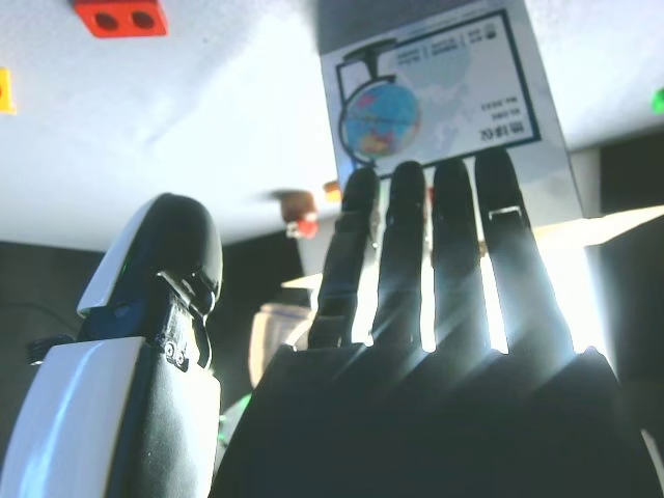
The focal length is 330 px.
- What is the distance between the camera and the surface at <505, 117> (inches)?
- 7.6 inches.
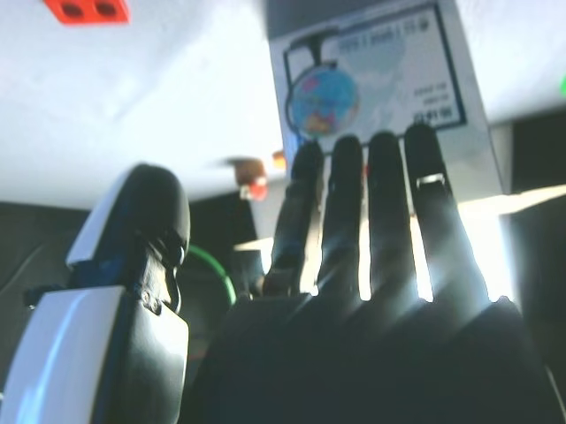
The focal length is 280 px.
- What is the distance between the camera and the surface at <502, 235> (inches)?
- 20.5 inches.
